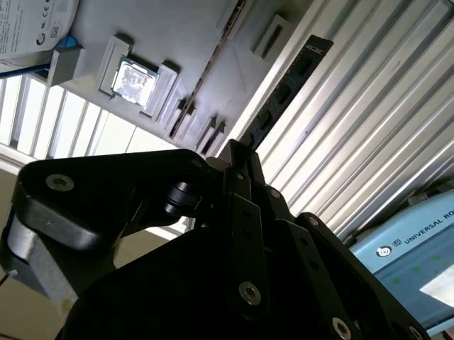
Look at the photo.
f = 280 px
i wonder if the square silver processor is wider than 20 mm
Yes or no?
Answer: Yes
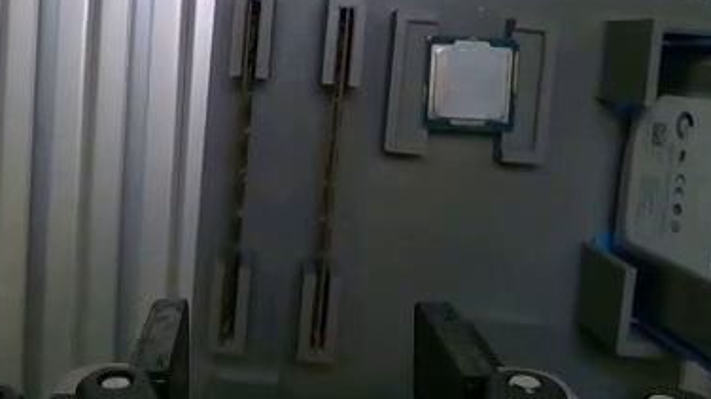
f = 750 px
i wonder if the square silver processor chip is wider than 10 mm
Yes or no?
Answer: Yes
